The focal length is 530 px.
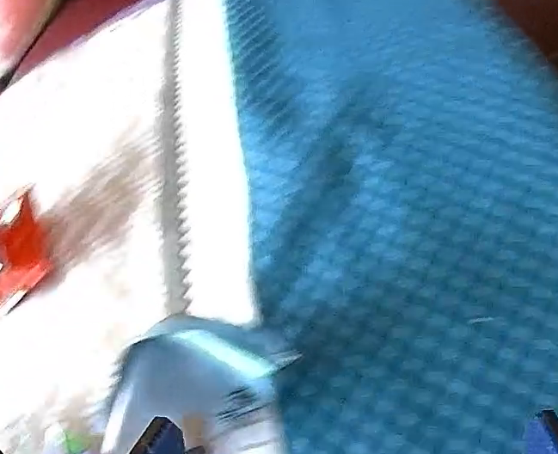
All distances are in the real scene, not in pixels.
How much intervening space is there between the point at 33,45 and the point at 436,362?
85.9cm

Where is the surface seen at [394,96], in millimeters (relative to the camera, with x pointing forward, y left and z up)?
(314, -69, 81)

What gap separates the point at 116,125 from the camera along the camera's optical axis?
1.382 ft

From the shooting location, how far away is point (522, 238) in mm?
236

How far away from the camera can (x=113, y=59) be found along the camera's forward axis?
49.1 centimetres

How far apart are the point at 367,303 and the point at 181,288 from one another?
112 millimetres

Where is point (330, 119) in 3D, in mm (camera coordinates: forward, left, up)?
(320, -31, 67)

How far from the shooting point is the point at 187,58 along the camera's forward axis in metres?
0.433

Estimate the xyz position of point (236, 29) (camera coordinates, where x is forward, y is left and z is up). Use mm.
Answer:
(425, 39, 167)

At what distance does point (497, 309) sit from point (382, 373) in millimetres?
60

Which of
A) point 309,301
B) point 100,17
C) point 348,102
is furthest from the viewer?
point 100,17

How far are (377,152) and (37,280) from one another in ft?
0.802

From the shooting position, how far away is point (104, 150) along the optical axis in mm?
408

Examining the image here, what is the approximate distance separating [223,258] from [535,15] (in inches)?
16.13

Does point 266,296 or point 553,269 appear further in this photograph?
point 266,296

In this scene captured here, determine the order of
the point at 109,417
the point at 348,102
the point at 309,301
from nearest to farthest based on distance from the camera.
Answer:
the point at 109,417
the point at 309,301
the point at 348,102

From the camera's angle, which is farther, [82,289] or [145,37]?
[145,37]

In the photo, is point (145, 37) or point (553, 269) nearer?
point (553, 269)

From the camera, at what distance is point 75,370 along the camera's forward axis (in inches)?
11.88

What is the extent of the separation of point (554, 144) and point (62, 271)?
1.067ft

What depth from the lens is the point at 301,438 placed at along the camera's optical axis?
225 mm

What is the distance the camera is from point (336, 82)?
33.9 centimetres

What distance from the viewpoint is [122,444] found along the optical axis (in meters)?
0.211
